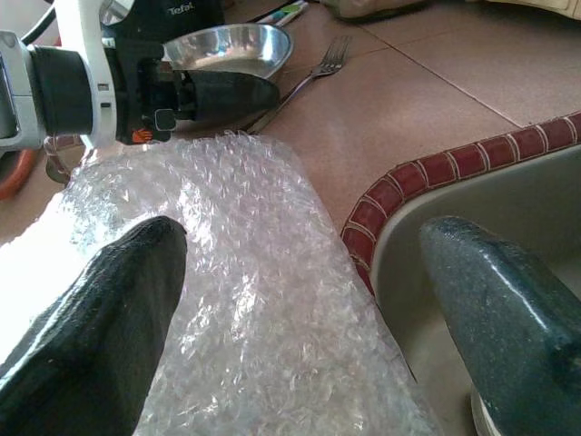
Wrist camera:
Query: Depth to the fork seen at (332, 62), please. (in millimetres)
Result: Somewhere near 370 mm.
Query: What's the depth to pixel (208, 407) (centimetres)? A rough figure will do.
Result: The camera is 10 cm from pixel (208, 407).
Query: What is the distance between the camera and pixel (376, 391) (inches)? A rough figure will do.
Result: Approximately 4 in.
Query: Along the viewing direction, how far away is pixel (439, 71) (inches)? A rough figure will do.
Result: Estimated at 12 in.
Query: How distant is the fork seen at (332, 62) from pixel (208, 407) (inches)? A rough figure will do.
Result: Around 14 in, point to point.
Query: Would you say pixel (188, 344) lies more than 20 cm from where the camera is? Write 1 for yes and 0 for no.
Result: 0
